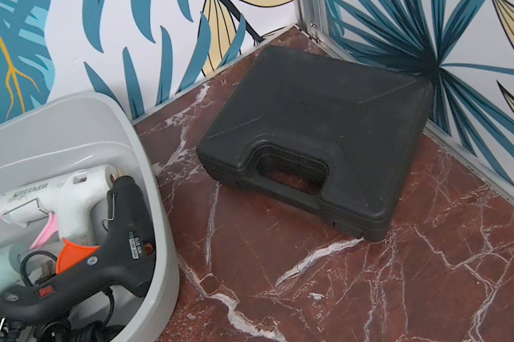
What depth would a depth sensor at the camera report for the black glue gun seen at (119, 262)? Answer in a sentence.
I'd say 0.37 m.
For my lab report, what is the width of the black case seen at (318, 118)? Tell me briefly.
Best guess: 0.23 m.
